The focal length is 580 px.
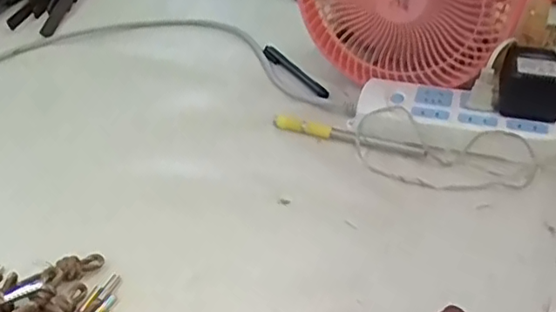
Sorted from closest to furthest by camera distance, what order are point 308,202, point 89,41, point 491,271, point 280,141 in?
point 491,271 < point 308,202 < point 280,141 < point 89,41

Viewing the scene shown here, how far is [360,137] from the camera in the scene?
1.786ft

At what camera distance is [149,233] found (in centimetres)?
46.3

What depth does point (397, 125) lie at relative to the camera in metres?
0.533

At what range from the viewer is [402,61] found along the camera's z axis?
61.4 centimetres

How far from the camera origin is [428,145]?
0.528 metres

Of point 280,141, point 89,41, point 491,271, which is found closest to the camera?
point 491,271

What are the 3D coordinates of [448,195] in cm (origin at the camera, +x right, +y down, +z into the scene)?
(14.3, 3.3, 48.6)

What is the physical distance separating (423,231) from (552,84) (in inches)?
7.33

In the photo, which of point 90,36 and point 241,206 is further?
point 90,36

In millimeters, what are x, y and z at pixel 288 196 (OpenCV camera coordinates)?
(9, 34, 479)

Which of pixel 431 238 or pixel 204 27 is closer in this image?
pixel 431 238

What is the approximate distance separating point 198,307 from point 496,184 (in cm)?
26.8

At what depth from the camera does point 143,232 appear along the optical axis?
0.465 m

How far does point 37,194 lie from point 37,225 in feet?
0.099

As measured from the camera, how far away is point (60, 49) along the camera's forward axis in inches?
27.65

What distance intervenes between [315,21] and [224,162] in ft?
0.675

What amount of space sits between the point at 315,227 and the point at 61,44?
0.444m

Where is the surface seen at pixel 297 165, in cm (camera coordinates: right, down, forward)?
(1.8, 0.8, 51.9)

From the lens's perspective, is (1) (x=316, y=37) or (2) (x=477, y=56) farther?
(1) (x=316, y=37)

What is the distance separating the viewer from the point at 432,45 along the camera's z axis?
0.572m

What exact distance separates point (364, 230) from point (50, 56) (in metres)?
0.444

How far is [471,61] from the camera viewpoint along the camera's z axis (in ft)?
1.869
